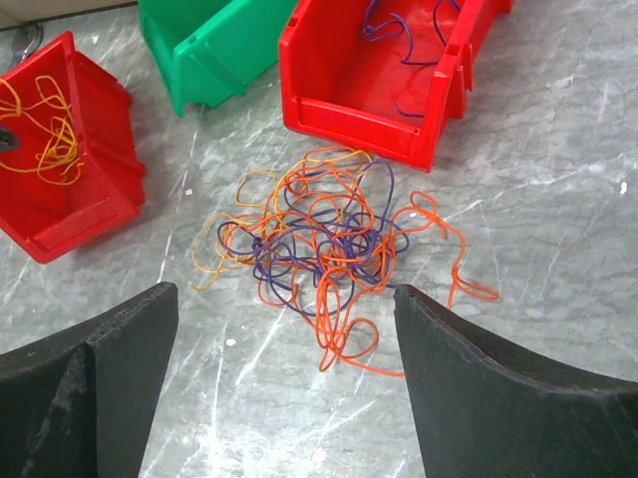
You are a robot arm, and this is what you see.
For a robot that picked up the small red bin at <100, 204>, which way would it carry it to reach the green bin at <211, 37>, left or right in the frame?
Right.
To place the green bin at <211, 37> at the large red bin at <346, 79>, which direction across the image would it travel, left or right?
Right.
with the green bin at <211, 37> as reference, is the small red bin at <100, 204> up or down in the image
Down.
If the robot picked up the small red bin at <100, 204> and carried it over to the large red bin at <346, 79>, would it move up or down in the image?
Up.
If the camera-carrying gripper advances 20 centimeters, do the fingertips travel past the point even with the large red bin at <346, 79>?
Nope.
